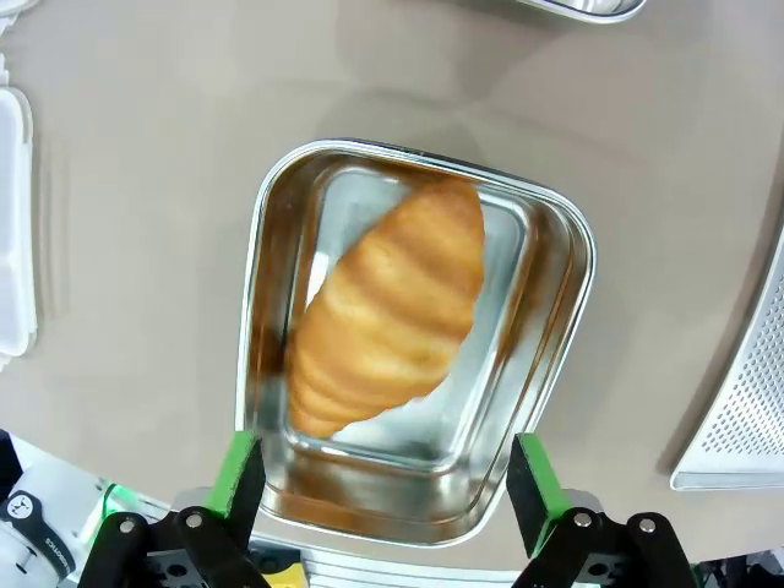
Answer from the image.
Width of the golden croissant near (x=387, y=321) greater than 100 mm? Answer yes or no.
no
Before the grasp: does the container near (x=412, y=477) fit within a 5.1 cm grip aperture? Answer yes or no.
no
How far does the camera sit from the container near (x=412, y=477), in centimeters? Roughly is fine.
25 cm
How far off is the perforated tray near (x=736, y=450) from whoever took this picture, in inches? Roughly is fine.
10 in
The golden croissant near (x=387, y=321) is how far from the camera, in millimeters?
170 mm
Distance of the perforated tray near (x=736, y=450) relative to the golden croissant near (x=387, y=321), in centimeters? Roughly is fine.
30 cm
